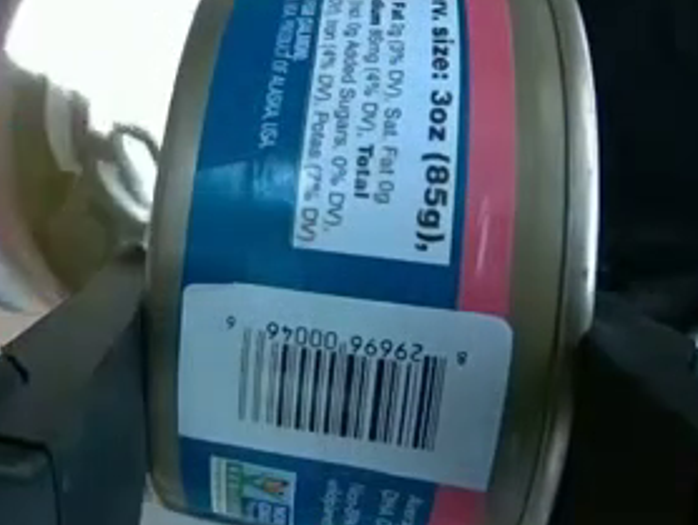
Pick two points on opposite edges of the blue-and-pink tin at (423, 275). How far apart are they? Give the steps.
Real size ≈ 4.4 cm
Edge pixels: (155, 263), (594, 283)
Apparent size = √((594 − 155)² + (283 − 263)²) = 439 px
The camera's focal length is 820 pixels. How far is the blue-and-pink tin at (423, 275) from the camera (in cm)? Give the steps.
Distance = focal length × real size ÷ apparent size = 820 × 4.4 ÷ 439 = 8.2 cm
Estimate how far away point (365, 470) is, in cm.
8.5
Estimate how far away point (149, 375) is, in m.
0.087
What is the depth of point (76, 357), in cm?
7.3
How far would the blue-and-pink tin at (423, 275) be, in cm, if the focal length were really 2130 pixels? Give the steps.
Distance = focal length × real size ÷ apparent size = 2130 × 4.4 ÷ 439 = 21.3 cm
